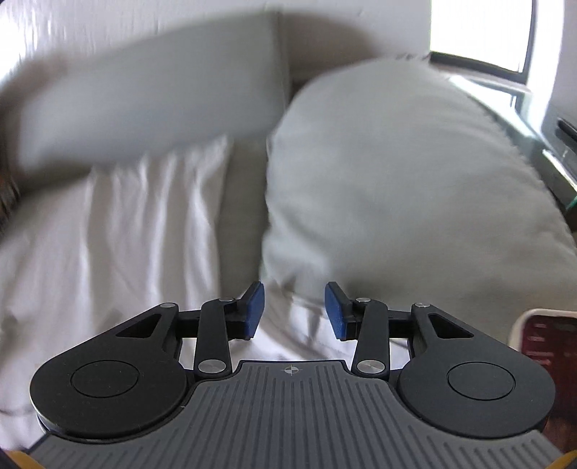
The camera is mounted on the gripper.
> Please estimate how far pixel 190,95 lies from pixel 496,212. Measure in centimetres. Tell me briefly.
distance from pixel 190,95 to pixel 496,212 is roughly 42.0 centimetres
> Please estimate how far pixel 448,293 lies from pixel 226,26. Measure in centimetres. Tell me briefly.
distance from pixel 448,293 to pixel 226,26 is roughly 44.8 centimetres
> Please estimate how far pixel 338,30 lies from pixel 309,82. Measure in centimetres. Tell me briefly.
distance from pixel 338,30 to pixel 309,82 is roughly 13.4 centimetres
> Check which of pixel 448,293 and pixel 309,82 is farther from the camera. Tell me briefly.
Measured from the camera, the farther of pixel 448,293 and pixel 309,82 is pixel 309,82.
